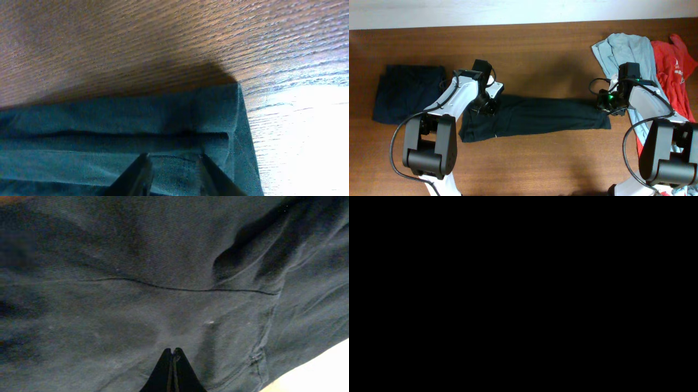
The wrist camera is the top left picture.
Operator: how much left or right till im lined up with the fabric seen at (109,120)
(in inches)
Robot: Best guess: 1.7 inches left.
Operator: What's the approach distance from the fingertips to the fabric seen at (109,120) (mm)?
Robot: About 29 millimeters, forward only.
